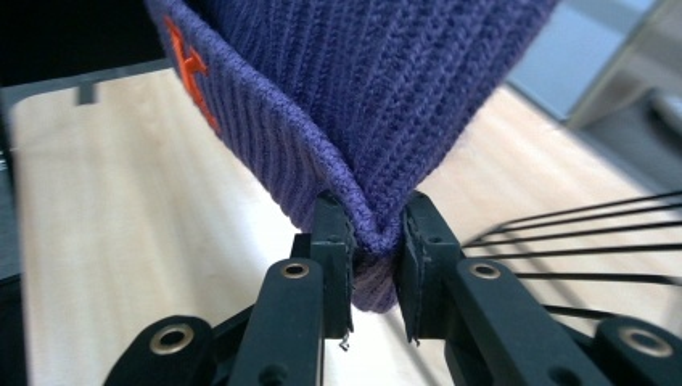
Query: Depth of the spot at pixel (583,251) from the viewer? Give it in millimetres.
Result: 343 mm
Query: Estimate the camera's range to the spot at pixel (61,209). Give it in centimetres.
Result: 31.4 cm
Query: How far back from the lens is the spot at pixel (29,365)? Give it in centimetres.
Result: 23.8 cm
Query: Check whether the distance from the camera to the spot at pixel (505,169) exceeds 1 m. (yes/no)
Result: no
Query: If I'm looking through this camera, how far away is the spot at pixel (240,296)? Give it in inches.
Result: 11.1 in
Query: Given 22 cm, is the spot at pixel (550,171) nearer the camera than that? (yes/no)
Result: no
